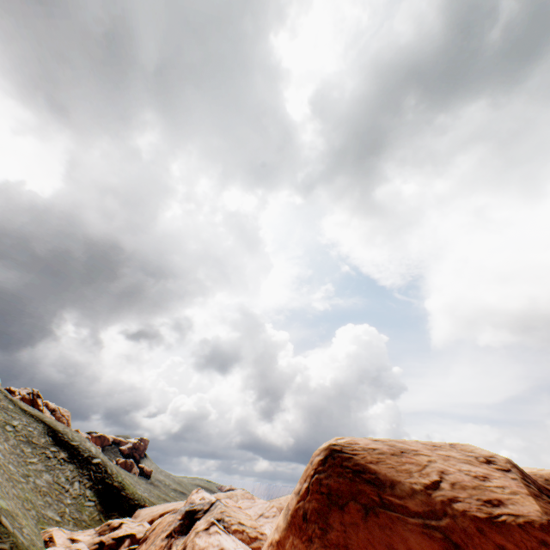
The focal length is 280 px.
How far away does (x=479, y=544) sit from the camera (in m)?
8.14

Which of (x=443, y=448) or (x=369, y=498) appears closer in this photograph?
(x=369, y=498)

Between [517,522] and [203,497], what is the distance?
23.4 meters

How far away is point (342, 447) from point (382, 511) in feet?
9.00

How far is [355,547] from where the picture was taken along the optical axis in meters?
8.86

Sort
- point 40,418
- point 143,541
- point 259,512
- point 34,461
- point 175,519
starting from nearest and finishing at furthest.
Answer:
point 175,519 < point 143,541 < point 259,512 < point 34,461 < point 40,418

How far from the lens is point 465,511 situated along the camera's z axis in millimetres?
8977

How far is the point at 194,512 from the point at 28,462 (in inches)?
1146

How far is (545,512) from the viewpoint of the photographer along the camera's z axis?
30.0 ft

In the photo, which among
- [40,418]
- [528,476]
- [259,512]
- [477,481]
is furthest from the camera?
[40,418]

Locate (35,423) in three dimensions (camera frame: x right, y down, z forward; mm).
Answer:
(-36009, 22304, 41375)

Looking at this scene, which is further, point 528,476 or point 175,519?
point 175,519

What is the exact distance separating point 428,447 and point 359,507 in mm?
6582

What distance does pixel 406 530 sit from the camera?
28.3ft

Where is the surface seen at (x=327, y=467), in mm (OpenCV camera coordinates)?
(2126, 7761, 11062)

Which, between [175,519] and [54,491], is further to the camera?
[54,491]

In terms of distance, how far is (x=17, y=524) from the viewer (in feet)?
71.1

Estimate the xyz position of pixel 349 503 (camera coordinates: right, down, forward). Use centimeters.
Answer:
(264, 811, 977)

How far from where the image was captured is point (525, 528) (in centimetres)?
843

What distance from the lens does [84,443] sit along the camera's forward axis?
4469cm

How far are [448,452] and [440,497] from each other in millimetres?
4793

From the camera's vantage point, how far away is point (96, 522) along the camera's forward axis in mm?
33688

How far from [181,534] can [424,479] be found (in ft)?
59.0
